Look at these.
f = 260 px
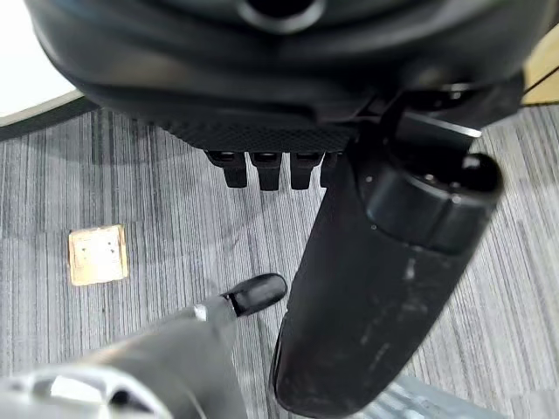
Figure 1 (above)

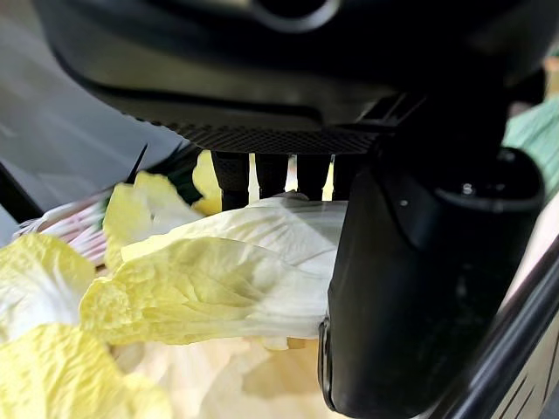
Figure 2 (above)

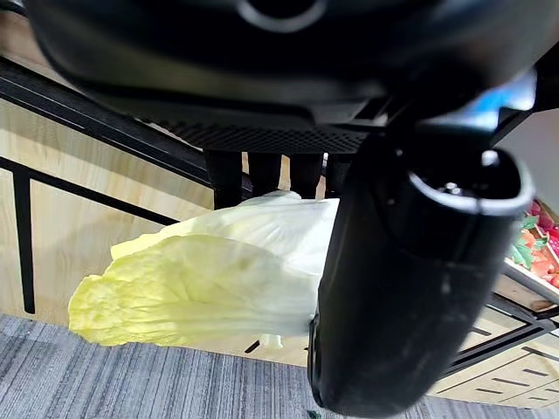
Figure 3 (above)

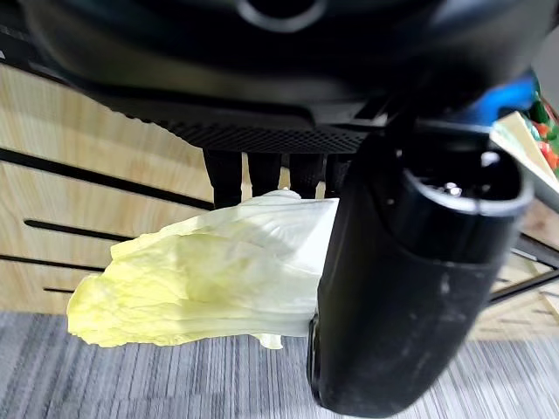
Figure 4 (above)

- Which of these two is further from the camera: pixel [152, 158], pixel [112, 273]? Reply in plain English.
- Of pixel [152, 158] and pixel [112, 273], the camera is farther from pixel [152, 158].
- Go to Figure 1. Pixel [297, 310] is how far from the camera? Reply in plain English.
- In camera coordinates, pixel [297, 310] has a depth of 6.7 cm.
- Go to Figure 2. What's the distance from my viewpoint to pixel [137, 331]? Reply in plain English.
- From the lens, pixel [137, 331] is about 13.8 cm away.
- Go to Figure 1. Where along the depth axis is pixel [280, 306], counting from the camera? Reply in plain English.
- Pixel [280, 306] lies at roughly 58.2 cm from the camera.
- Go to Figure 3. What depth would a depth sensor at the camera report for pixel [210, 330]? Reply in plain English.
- The depth at pixel [210, 330] is 12.3 cm.
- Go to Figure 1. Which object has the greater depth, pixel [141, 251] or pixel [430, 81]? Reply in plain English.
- Comparing pixel [430, 81] and pixel [141, 251], the more distant object is pixel [141, 251].
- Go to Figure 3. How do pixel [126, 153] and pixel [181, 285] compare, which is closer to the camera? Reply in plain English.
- For pixel [126, 153] versus pixel [181, 285], closer to the camera is pixel [181, 285].
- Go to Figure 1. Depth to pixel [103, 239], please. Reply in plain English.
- The distance between the camera and pixel [103, 239] comes out to 58.5 cm.
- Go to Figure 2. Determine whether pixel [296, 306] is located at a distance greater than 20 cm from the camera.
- nope
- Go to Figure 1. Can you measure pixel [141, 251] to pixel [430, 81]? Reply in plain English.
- The estimated distance from pixel [430, 81] to pixel [141, 251] is 65.5 cm.
